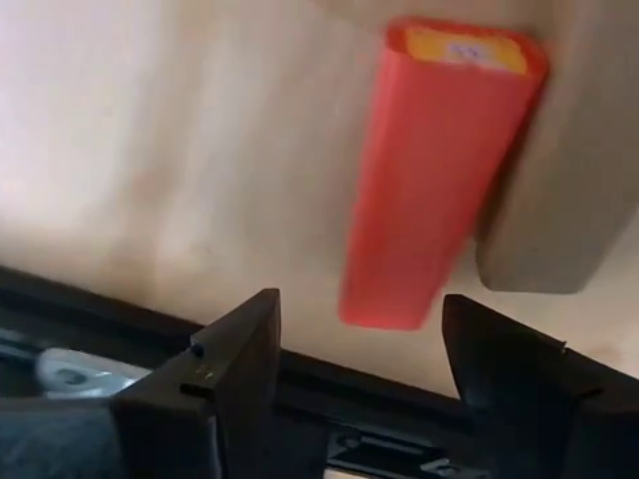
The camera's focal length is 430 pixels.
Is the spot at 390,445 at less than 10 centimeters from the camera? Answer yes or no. no
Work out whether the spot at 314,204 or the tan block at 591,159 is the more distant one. spot at 314,204
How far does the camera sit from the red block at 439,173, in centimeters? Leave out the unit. 7.5
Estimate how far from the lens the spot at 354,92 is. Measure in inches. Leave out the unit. 3.2
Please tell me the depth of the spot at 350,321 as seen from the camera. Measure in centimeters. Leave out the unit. 11.1
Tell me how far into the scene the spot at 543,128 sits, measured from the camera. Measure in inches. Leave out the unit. 2.7
